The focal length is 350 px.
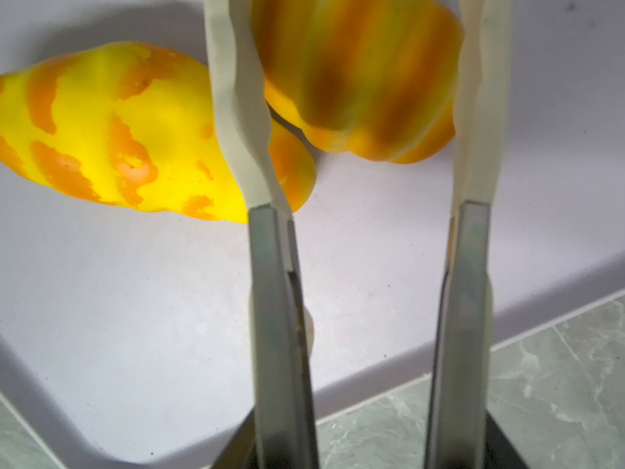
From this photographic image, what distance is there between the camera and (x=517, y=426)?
188 millimetres

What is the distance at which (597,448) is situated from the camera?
0.185m

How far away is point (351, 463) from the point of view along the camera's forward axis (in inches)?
8.38

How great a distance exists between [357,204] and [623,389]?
175 mm

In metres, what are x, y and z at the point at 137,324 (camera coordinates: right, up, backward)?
(-0.087, -0.042, -0.197)

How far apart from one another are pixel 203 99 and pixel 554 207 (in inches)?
6.03

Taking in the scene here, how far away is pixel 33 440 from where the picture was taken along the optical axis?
0.791 ft

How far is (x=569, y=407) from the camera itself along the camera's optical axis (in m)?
0.179

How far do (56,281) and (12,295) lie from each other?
0.082 ft

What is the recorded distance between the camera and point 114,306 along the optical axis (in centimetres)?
19.6

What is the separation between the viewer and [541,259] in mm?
153

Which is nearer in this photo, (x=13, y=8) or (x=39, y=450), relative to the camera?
(x=13, y=8)

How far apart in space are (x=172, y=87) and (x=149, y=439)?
0.191 meters

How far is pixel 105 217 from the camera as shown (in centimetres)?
18.0

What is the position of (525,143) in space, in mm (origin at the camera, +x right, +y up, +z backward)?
(93, 37, -137)

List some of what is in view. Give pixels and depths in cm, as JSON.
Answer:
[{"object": "ribbed bun", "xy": [357, 53], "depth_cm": 10.0}, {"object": "yellow loaf", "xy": [117, 132], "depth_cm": 12.3}]

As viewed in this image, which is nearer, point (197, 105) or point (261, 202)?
point (261, 202)

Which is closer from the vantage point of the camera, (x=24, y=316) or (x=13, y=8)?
(x=13, y=8)
